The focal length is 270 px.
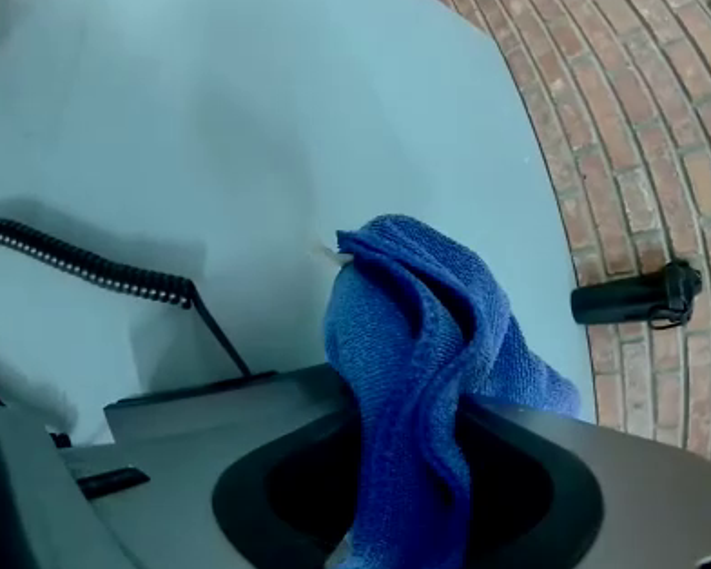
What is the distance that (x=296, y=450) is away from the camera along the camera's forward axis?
0.238ft

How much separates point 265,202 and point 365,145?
104 mm

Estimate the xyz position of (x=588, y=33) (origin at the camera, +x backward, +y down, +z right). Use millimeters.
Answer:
(-272, -480, 422)

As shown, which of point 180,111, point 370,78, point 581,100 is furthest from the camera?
point 581,100

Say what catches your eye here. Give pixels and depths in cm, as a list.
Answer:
- blue cloth [416, 339]: 9.1 cm

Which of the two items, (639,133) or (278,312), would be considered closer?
(278,312)

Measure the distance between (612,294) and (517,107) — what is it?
1.302 feet

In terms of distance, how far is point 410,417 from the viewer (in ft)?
0.266

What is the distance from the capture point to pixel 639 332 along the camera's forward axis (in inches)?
12.60

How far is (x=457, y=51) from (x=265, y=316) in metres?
0.481

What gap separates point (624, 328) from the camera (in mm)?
343

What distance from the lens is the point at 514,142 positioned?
1.209ft

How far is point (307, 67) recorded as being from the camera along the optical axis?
20.1 centimetres

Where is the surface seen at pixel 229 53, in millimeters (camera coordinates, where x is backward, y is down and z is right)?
(-168, -174, -107)

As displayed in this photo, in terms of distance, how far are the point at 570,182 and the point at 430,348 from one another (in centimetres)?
52.2

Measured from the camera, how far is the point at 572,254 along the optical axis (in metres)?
0.412

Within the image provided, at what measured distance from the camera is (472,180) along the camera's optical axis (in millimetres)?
290

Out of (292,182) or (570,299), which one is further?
(570,299)
